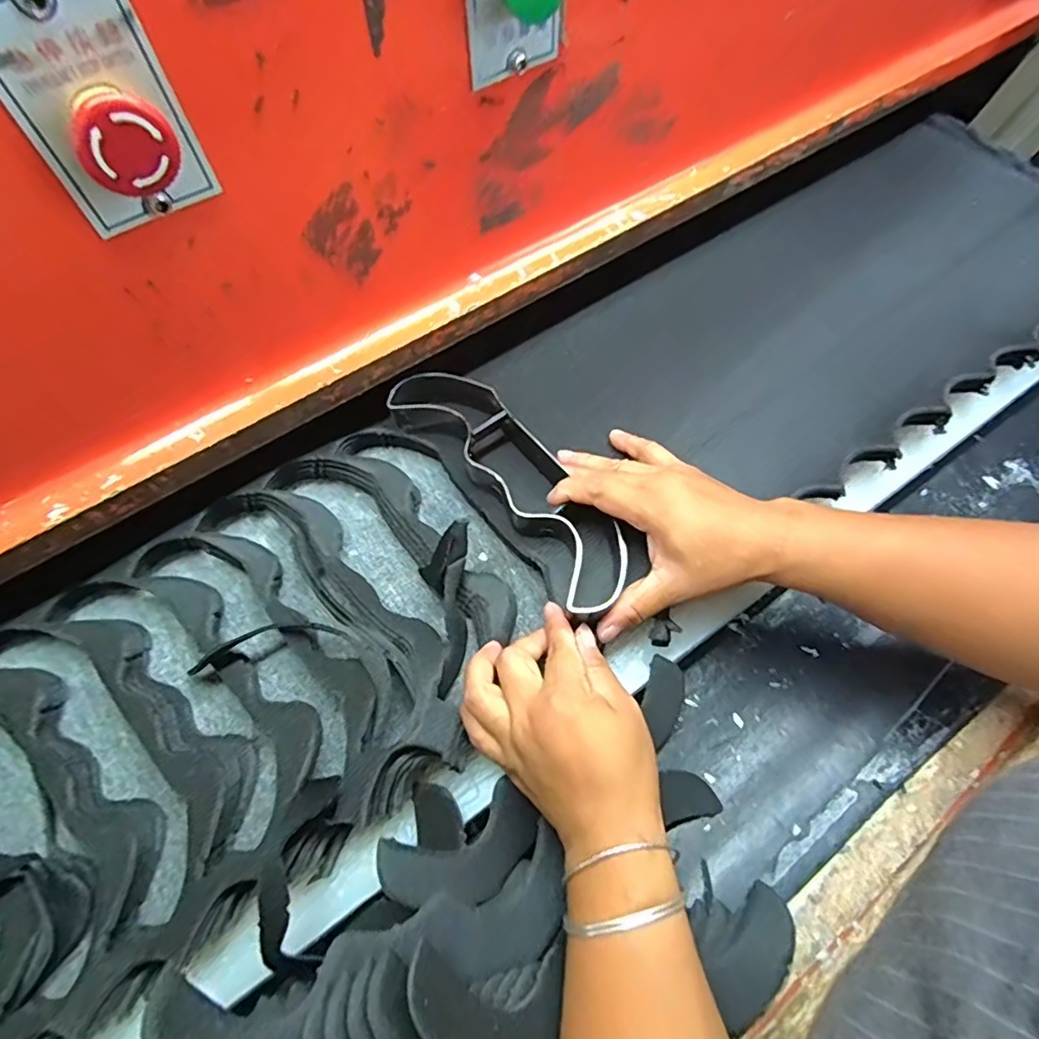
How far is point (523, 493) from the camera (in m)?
0.39
